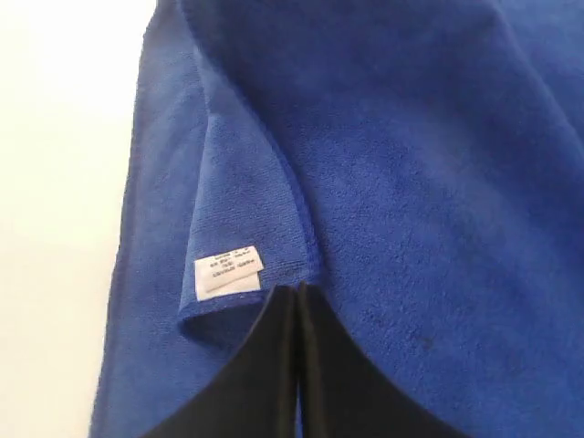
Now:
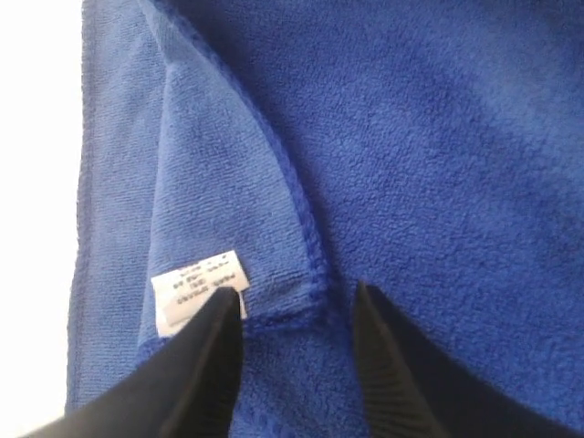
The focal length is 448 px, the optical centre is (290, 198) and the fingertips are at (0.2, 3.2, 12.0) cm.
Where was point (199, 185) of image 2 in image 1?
[231, 200]
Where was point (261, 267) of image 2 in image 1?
[273, 257]
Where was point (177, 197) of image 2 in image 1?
[214, 207]
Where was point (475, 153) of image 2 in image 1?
[417, 194]
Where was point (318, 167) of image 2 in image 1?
[315, 195]
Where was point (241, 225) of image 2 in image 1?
[259, 230]
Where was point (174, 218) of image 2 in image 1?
[211, 222]
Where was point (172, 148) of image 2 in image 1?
[213, 173]
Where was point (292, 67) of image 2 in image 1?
[301, 127]
